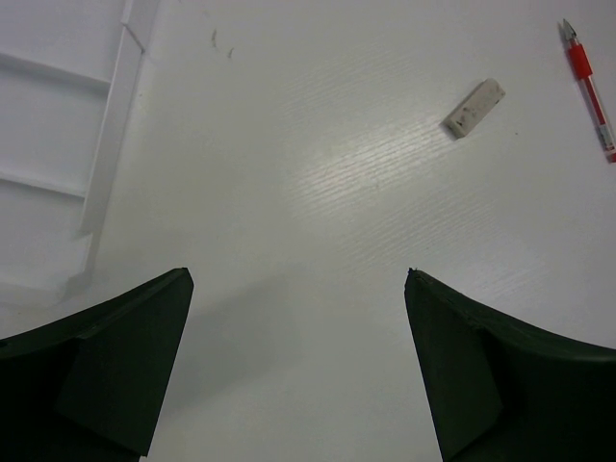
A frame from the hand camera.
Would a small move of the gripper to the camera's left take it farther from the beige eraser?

Yes.

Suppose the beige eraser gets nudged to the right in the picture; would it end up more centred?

No.

